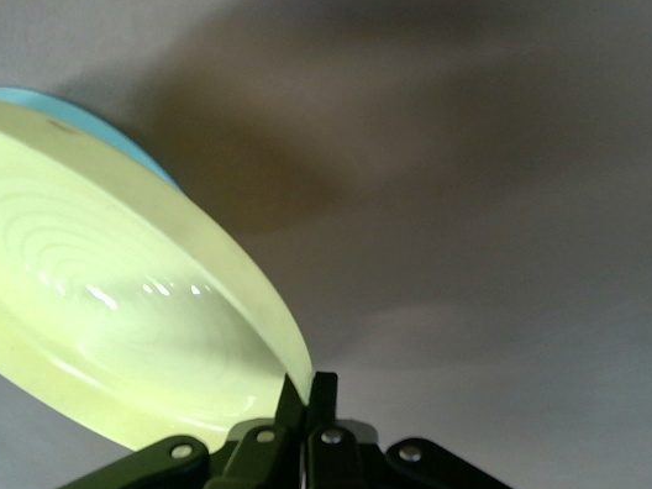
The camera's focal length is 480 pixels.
Does the gap between the lens and the spot at pixel (640, 303) exceed 77 millimeters?
yes

Work out how far the spot at pixel (609, 301) is from the camera's viewpoint.
182 millimeters

how far away is the spot at pixel (100, 222) from the camera in this shot
154 millimeters

how far the spot at pixel (278, 342) from the spot at pixel (488, 264)
101 millimeters

Now determine: the spot at pixel (278, 342) or the spot at pixel (488, 264), which is farther from the camera?
the spot at pixel (488, 264)

Please tell me whether the spot at pixel (6, 114) or the spot at pixel (626, 132) is farther from the camera.
the spot at pixel (626, 132)

